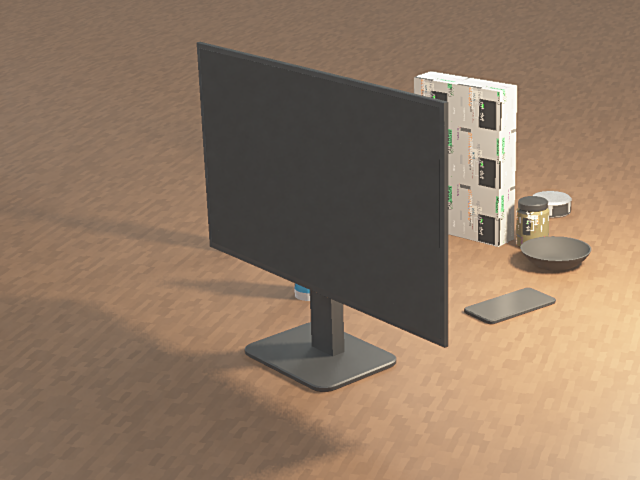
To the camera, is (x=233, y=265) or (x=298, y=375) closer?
(x=298, y=375)

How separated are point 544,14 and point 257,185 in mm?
2919

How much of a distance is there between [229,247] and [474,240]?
596 millimetres

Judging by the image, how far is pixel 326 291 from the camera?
7.118ft

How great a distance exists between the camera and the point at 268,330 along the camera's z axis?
2.35 metres

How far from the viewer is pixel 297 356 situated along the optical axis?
2220 millimetres

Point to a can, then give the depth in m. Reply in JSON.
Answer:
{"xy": [557, 203], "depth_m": 2.830}

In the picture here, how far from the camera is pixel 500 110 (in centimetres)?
259.9

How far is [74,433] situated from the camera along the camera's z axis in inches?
79.38

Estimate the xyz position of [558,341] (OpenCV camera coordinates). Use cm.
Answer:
(39.8, 16.9, 226.6)

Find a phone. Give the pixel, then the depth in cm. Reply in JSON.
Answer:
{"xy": [509, 305], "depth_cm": 239.5}

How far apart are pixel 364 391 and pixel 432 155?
1.397 ft

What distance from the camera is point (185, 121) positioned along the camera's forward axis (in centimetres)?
367.9

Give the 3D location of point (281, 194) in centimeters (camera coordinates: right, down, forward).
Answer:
(-6.2, -7.4, 220.0)

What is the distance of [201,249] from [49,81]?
1640mm

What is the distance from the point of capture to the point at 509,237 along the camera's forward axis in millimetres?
2717

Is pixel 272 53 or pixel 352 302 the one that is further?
pixel 272 53

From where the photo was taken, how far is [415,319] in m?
2.01

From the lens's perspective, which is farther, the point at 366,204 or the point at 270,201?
the point at 270,201
